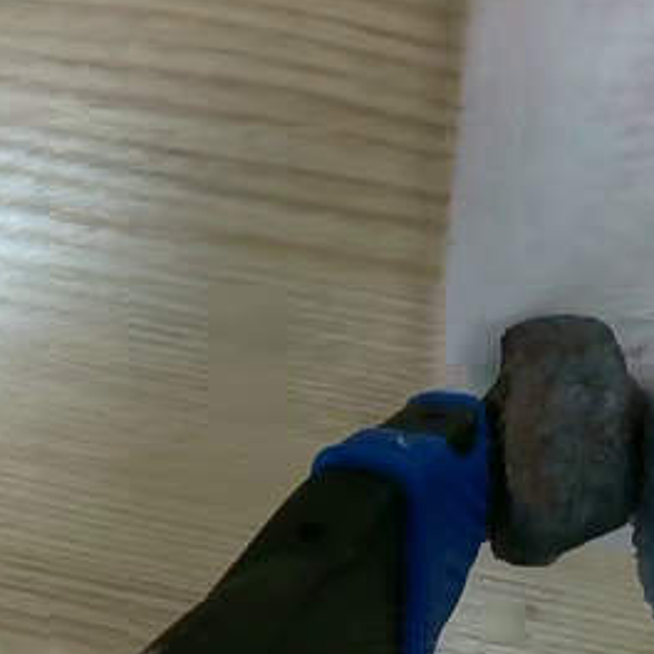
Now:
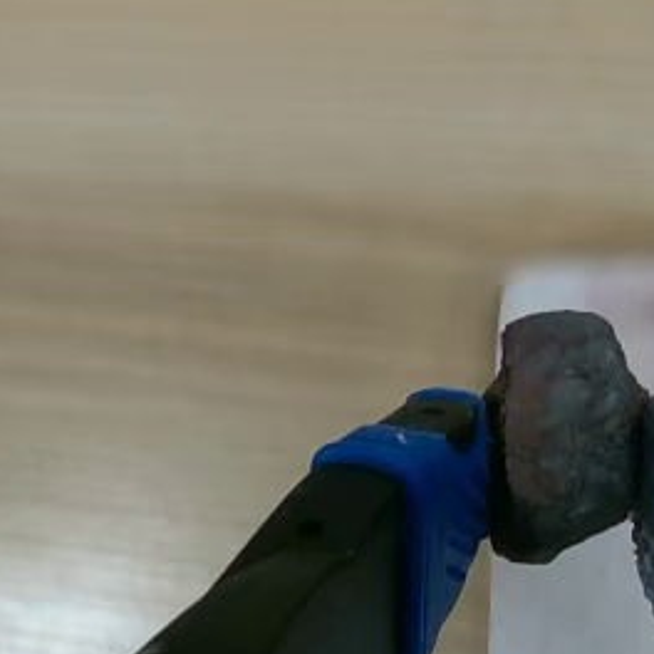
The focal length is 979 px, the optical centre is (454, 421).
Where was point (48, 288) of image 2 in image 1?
out of view
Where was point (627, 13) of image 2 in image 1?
out of view
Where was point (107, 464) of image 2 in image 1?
out of view
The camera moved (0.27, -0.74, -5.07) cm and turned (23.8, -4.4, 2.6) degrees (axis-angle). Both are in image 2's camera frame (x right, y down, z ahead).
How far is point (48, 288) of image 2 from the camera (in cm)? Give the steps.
Match in image 1: out of view, so can't triangulate
Estimated depth: about 18.1 cm
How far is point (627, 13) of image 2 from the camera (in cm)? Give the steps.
Match in image 1: out of view, so can't triangulate
Estimated depth: about 15.1 cm
